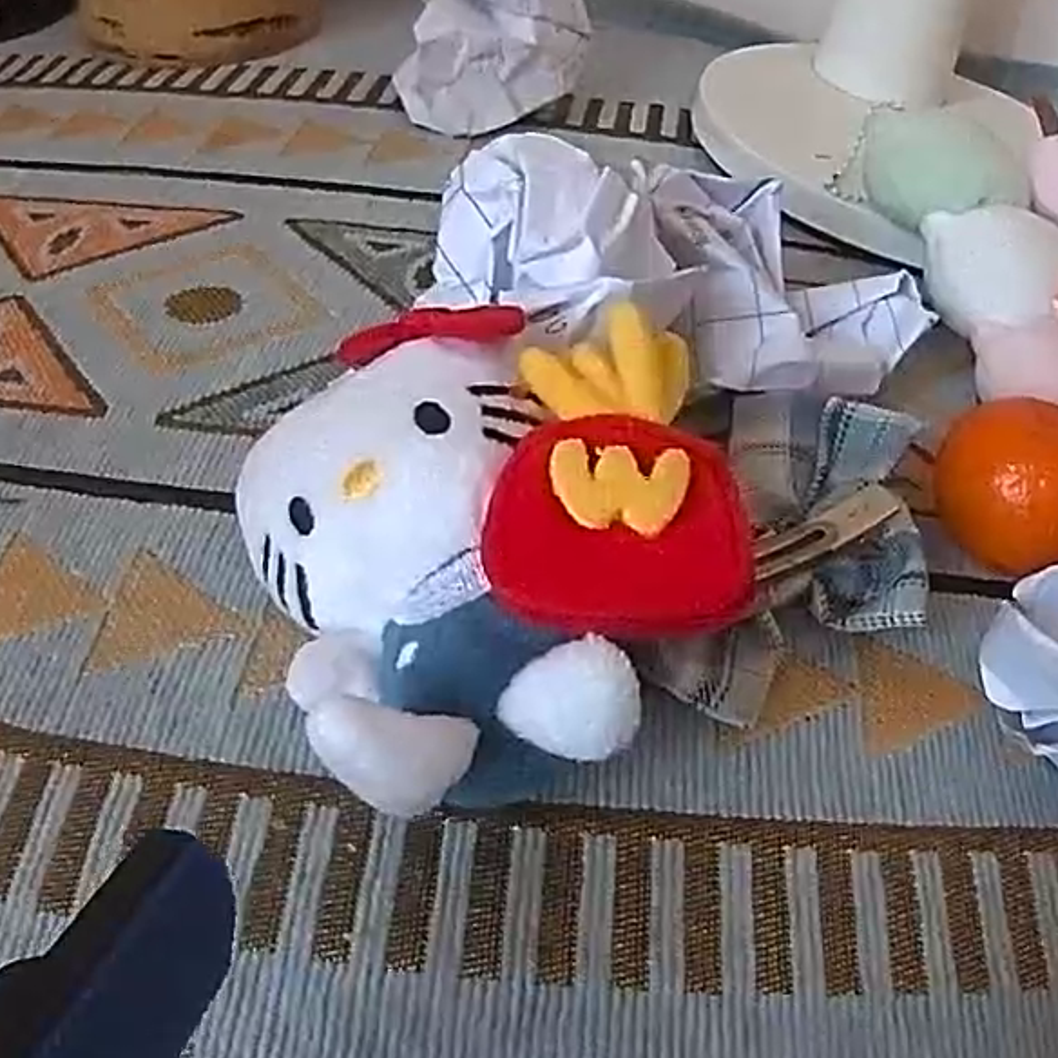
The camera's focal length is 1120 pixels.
Q: Reading across the image the way English is read, which one comes earlier, the tangerine located at [1029, 480] or the plush cat toy located at [466, 555]?
A: the plush cat toy
Q: If the robot visits the plush cat toy located at [466, 555] first and then the tangerine located at [1029, 480], which way does it travel between them, right or left?
A: right
